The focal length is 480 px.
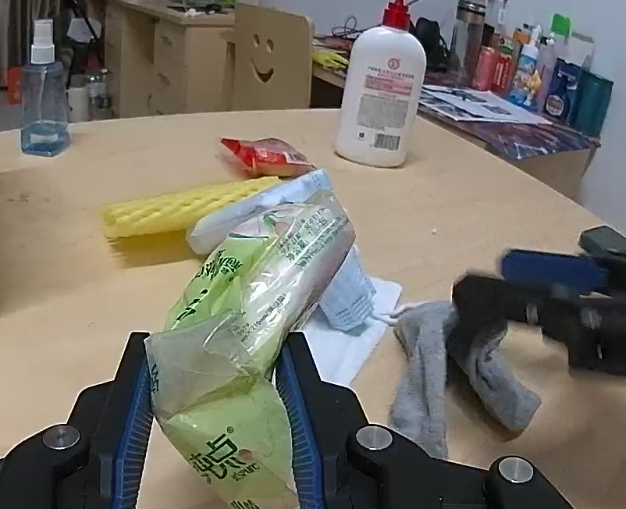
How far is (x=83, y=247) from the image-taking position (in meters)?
0.287

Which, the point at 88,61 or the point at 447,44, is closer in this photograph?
the point at 447,44

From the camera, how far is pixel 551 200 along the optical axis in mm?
541

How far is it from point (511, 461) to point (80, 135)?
0.479m

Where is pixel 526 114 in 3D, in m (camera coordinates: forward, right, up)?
(0.972, 0.491, 0.296)

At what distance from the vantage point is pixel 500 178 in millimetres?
565

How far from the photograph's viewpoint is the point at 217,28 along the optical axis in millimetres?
1557

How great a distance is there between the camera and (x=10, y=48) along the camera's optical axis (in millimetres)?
2659

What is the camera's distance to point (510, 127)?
0.817 m

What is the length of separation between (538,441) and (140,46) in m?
2.508

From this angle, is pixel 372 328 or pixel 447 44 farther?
pixel 447 44

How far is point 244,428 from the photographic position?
0.099 metres

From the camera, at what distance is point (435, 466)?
0.076m

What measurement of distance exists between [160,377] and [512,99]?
1.182m

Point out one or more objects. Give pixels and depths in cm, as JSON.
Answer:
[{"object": "white pump bottle", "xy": [380, 93], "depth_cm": 45.8}, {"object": "green tissue pack", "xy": [251, 350], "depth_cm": 10.6}]

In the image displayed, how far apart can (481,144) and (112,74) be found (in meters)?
2.354

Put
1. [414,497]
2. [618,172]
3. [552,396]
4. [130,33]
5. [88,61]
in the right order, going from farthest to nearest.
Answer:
[88,61], [130,33], [618,172], [552,396], [414,497]

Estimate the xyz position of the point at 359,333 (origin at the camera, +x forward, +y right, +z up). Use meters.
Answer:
(0.271, 0.027, -0.045)
